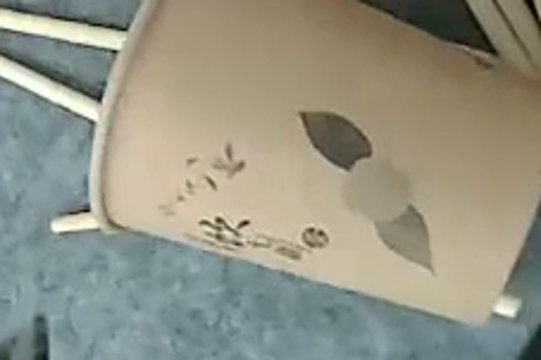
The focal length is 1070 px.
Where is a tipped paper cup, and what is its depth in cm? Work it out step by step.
Location: (341, 160)
Opposite edges: (116, 62), (530, 223)
Apparent size = √((530 − 116)² + (223 − 62)²) = 444 px
Physical size ≈ 9.0 cm
Distance = focal length × physical size / apparent size = 1070 × 9.0 / 444 = 21.7 cm
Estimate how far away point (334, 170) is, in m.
0.214
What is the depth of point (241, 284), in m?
0.287
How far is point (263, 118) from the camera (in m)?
0.219
